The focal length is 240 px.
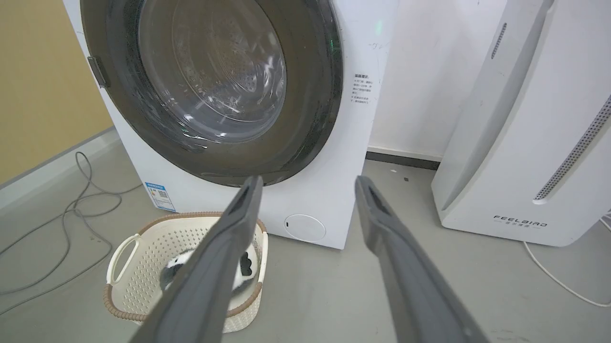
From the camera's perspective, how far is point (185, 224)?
1.921 ft

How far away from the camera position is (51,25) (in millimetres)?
789

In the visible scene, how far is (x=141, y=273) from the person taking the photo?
20.16 inches

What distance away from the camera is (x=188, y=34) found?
1.449 ft

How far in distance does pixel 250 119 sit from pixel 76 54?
94.8 cm

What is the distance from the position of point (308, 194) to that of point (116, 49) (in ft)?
1.58

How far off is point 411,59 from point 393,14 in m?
0.55

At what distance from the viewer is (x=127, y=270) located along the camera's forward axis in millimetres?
475

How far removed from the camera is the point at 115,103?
19.36 inches

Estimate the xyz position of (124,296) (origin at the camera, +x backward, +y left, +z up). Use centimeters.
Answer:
(-45.2, 36.0, -25.4)

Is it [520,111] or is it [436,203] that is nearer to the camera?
[520,111]

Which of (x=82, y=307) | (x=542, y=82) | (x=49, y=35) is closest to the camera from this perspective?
(x=542, y=82)

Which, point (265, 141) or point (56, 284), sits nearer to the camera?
point (265, 141)

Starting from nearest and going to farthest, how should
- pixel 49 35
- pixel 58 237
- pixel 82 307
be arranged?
pixel 82 307 < pixel 58 237 < pixel 49 35

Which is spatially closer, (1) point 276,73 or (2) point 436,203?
(1) point 276,73

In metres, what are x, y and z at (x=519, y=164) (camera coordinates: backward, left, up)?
(-0.541, -0.509, 0.012)

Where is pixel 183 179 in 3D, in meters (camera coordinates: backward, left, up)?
(-0.628, 0.326, -0.028)

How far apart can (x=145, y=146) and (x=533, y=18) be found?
88.0 centimetres

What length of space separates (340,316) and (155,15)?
2.414ft

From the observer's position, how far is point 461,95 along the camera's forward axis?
0.81m

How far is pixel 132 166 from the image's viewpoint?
98.7 cm

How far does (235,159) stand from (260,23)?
0.861ft

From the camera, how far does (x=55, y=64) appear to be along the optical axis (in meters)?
0.83
